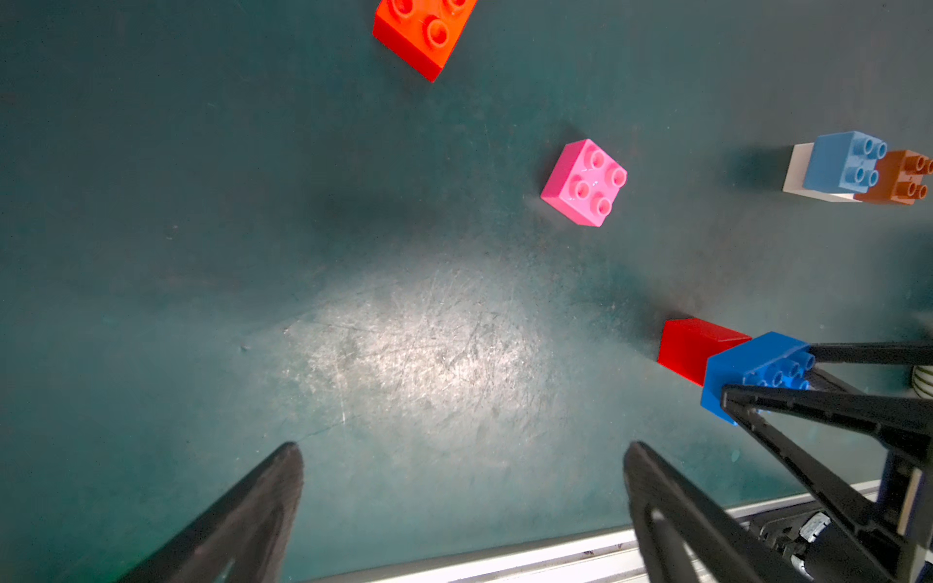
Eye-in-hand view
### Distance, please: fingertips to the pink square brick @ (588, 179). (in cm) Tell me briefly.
Looks like 14.0 centimeters.

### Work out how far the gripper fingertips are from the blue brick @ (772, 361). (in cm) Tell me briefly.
Close to 18.7 centimeters.

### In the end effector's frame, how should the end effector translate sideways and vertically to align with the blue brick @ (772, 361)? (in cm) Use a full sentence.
The gripper should go 16.8 centimeters to the right and 2.6 centimeters down.

